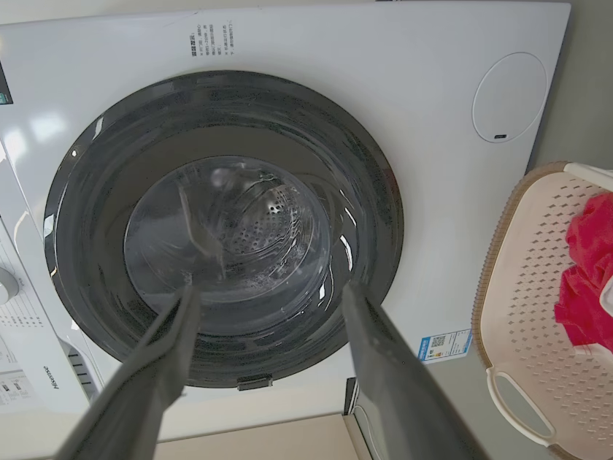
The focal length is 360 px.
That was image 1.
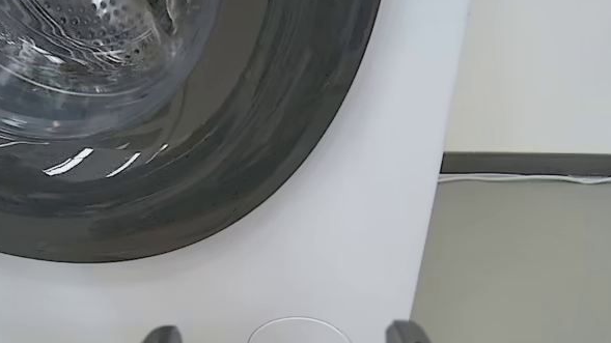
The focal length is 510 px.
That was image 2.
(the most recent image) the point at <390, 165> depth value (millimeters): 443
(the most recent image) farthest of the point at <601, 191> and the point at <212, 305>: point at <601, 191>
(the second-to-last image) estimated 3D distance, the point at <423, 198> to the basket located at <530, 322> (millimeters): 232
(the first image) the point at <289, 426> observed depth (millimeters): 1687
